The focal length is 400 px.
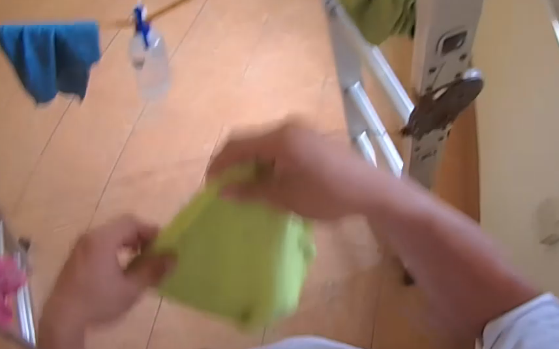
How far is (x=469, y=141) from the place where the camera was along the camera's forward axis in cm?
188.3

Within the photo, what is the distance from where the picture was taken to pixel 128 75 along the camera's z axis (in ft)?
6.277

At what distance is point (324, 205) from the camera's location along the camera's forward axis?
0.312m

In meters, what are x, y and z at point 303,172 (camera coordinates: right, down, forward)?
(0.018, -0.002, 0.300)

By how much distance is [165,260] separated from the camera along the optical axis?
1.183ft

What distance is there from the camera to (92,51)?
1.997 feet

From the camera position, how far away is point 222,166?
319 millimetres

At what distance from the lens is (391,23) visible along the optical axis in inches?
14.93

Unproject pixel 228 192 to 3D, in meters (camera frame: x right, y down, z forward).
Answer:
(-0.042, 0.015, 0.331)

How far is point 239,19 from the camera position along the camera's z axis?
2.206 meters

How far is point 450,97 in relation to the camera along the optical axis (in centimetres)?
45.5
